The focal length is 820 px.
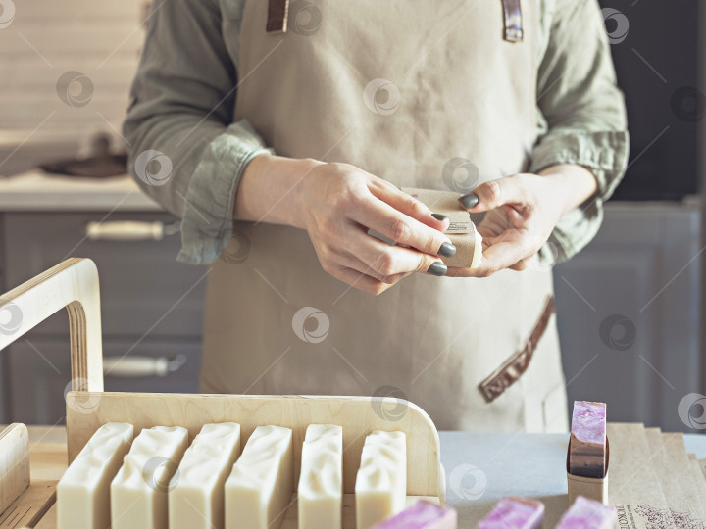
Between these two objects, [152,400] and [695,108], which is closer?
[152,400]

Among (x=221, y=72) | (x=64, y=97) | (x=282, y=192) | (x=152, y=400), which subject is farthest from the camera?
(x=64, y=97)

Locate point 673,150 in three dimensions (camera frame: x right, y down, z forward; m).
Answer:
(0.67, -0.24, 1.69)

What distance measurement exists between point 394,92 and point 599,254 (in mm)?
897

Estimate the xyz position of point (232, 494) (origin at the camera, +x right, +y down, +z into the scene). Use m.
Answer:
(-0.08, 0.15, 0.53)

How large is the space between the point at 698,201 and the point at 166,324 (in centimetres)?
110

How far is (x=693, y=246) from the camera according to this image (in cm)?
160

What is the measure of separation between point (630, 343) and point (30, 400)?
126 centimetres

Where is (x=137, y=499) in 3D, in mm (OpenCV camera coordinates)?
(-140, 153, 534)

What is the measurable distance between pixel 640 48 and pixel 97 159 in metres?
1.22

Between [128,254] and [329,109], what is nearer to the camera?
[329,109]

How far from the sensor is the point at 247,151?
845 millimetres

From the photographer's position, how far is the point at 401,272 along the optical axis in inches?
28.4

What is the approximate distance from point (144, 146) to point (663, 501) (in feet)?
2.13

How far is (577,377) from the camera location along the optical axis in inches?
66.2

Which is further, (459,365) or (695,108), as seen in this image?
(695,108)

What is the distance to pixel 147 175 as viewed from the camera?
922mm

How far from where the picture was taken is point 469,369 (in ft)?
2.95

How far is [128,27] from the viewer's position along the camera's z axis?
2051 millimetres

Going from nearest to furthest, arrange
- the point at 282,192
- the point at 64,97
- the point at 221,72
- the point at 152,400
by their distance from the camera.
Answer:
the point at 152,400 < the point at 282,192 < the point at 221,72 < the point at 64,97

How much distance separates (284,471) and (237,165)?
0.36 meters

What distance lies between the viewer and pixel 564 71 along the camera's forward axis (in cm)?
97

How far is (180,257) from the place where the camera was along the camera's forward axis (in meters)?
0.91
